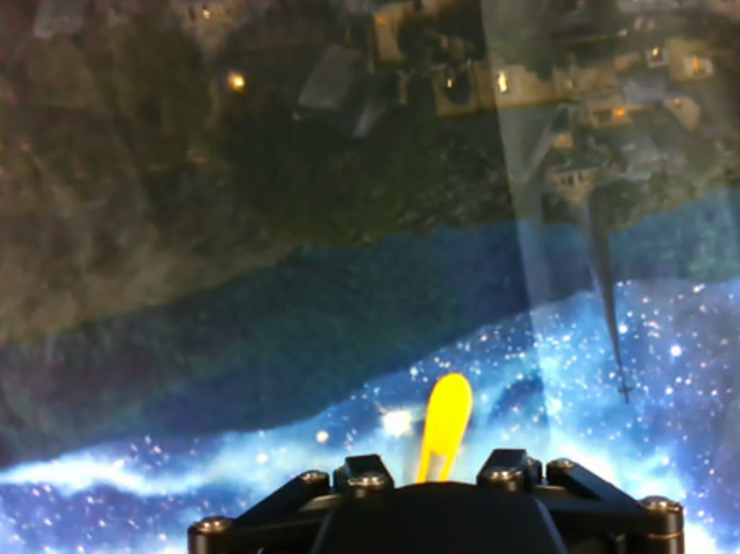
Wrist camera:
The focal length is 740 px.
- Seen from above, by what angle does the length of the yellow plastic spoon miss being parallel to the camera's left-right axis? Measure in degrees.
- 81°
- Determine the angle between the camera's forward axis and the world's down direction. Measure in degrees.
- 1°
